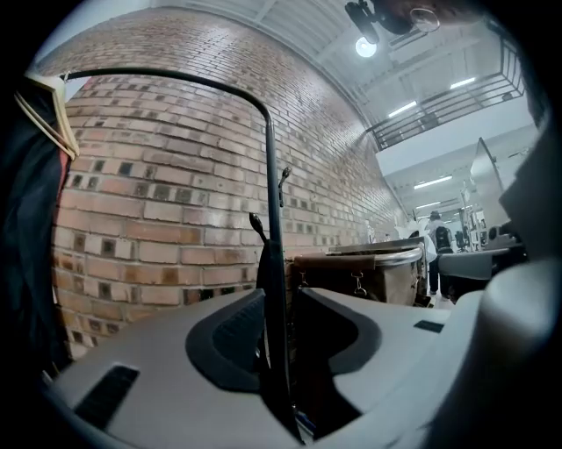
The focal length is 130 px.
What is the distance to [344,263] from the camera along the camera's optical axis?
12.18 inches

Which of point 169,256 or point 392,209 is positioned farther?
point 392,209

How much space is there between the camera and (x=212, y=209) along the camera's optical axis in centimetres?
41.0

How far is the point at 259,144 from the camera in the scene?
0.577 meters

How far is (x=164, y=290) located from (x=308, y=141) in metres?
1.094

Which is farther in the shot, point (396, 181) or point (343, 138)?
point (396, 181)

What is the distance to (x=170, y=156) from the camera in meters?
0.343

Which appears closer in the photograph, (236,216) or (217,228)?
(217,228)

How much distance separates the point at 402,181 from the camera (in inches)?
107.76

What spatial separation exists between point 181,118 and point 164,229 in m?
0.443

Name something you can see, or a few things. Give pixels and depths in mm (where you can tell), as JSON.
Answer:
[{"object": "wooden hanger", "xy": [61, 109]}, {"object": "black bag strap", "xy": [266, 281], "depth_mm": 210}]

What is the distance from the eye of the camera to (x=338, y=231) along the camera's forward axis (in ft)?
2.788

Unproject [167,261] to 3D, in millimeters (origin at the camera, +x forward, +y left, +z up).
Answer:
(304, 327, -107)

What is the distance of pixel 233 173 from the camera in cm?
47.5

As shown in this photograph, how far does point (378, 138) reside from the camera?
2831mm

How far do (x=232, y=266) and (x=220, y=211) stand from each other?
0.616ft

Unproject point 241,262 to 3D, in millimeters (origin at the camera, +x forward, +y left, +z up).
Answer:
(437, 139, -132)

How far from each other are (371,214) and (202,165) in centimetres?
167.3
